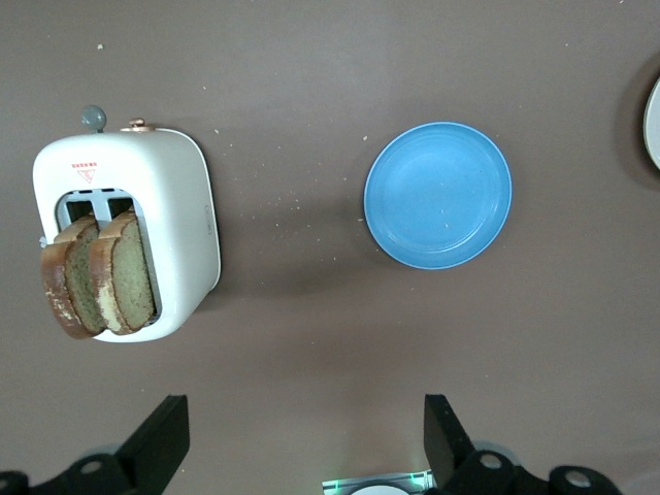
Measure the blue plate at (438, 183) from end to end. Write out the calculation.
Real size ~ 19.8 cm
Edge pixels: (437, 123), (437, 268)
Size in the image = 268 - 123 = 145 px
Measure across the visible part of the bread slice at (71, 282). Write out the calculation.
Real size ~ 10.3 cm
Edge pixels: (68, 227), (75, 337)
Size in the image = sqrt((75 - 68)**2 + (337 - 227)**2) = 110 px
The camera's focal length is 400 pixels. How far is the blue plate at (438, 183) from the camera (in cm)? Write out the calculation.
Depth = focal length * real size / size in the image = 400 * 19.8 / 145 = 54.6 cm
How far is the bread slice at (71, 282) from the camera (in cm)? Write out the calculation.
Depth = focal length * real size / size in the image = 400 * 10.3 / 110 = 37.5 cm
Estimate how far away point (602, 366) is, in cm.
64.3
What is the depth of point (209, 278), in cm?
52.6
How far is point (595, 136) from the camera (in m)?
0.54
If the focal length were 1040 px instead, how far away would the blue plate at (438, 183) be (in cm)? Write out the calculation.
Depth = focal length * real size / size in the image = 1040 * 19.8 / 145 = 142.0 cm
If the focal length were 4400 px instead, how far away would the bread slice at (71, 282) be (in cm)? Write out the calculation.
Depth = focal length * real size / size in the image = 4400 * 10.3 / 110 = 412.0 cm
